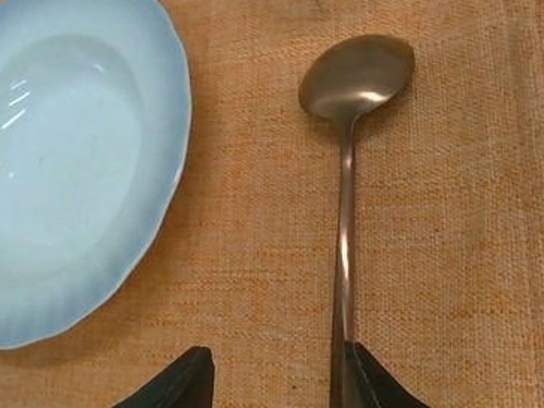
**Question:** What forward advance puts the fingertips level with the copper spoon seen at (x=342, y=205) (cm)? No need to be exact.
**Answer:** Around 9 cm.

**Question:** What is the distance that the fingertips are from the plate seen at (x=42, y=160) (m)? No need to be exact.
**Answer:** Around 0.21 m.

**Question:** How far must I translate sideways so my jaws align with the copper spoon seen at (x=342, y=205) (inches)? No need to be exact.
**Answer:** Right: 1 in.

